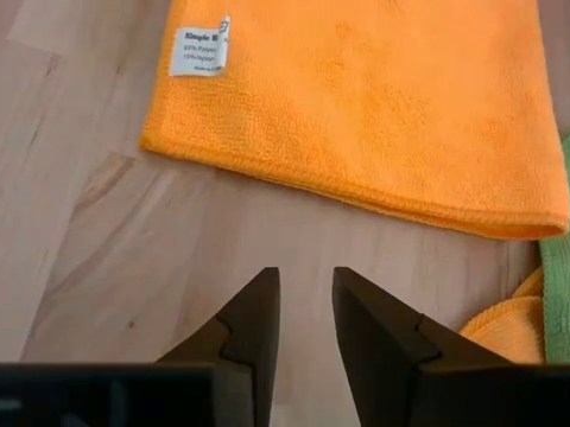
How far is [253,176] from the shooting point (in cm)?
15.7

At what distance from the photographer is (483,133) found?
0.187 meters

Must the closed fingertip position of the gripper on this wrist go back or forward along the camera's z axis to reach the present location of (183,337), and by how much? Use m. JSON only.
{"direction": "forward", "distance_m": 0.027}

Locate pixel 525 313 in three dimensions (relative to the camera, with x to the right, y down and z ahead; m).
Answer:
(0.103, 0.043, 0.166)

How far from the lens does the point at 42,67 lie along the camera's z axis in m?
0.148

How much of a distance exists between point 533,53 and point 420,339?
0.208 meters

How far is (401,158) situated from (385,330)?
0.115m

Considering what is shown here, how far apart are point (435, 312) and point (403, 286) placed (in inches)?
0.71

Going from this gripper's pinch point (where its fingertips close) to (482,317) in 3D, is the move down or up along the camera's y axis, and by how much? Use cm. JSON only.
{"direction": "down", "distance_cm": 2.5}

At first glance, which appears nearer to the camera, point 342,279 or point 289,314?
point 342,279

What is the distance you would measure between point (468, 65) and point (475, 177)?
0.208 feet

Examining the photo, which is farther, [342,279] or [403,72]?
[403,72]

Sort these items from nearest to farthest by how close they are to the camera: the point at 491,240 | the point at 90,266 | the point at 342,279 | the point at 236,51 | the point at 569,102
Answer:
the point at 342,279 → the point at 90,266 → the point at 236,51 → the point at 491,240 → the point at 569,102

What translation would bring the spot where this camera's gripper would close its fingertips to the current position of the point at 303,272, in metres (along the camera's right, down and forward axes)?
(0.000, 0.005, 0.046)

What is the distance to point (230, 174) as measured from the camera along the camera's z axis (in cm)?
15.8

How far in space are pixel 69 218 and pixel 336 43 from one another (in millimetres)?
137

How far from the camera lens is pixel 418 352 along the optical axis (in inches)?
2.44

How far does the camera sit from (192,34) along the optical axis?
158 millimetres

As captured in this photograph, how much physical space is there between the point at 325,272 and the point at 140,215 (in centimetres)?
7.6

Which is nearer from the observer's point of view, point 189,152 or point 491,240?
point 189,152

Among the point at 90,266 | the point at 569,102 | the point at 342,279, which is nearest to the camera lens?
the point at 342,279

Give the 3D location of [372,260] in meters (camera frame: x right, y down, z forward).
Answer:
(0.037, 0.020, 0.165)

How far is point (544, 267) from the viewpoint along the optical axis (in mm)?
175

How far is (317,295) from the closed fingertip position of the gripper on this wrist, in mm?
47

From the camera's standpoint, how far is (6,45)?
14.7 cm

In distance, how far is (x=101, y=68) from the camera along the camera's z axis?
15.5cm

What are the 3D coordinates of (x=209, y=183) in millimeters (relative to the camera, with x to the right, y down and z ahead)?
(-30, -12, 154)
